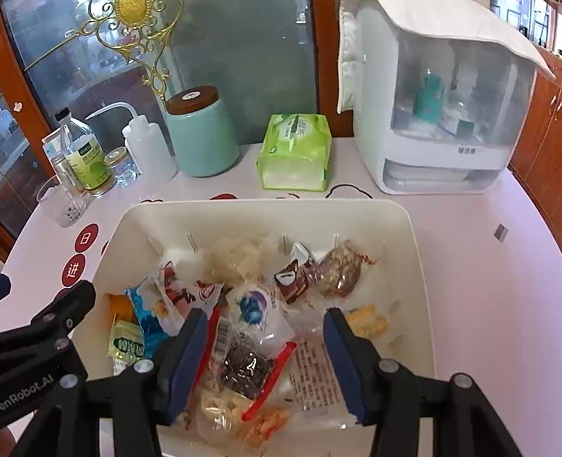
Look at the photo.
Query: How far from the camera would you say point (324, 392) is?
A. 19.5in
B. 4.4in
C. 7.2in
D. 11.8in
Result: C. 7.2in
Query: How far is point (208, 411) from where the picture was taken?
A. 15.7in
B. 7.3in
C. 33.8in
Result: B. 7.3in
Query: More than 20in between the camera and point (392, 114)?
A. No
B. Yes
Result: A. No
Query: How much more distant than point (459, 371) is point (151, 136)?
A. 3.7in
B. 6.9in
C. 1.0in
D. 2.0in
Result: B. 6.9in
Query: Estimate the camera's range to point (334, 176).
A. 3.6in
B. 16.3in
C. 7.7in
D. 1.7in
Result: B. 16.3in
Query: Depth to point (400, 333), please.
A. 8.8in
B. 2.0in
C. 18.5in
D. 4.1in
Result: A. 8.8in
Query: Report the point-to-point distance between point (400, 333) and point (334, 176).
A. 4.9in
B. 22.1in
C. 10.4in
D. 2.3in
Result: C. 10.4in
